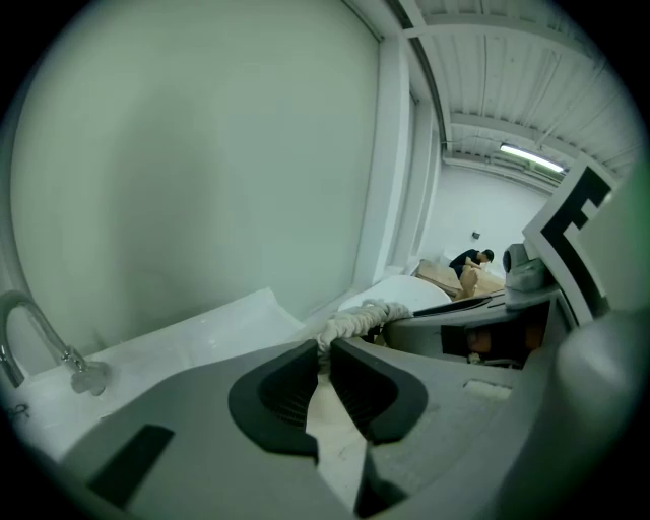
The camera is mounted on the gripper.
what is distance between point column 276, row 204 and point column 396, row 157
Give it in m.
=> ~0.841 metres
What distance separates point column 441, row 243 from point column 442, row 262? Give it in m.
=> ~0.555 metres
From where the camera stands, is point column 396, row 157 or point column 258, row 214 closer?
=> point column 258, row 214
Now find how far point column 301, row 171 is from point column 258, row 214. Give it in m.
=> ~0.248 metres
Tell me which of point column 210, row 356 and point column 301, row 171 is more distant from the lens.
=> point column 301, row 171
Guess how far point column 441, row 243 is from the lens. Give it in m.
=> ~3.147 metres
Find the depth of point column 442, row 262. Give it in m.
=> ~2.905 metres
